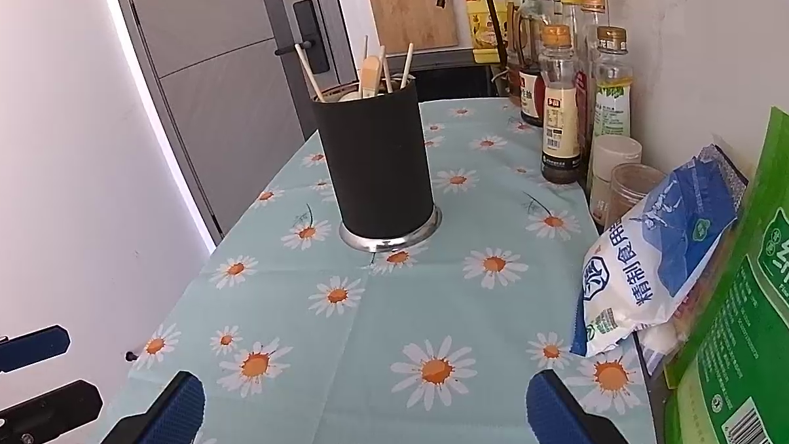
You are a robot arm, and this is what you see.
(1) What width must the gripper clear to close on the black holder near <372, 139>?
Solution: 9.9 centimetres
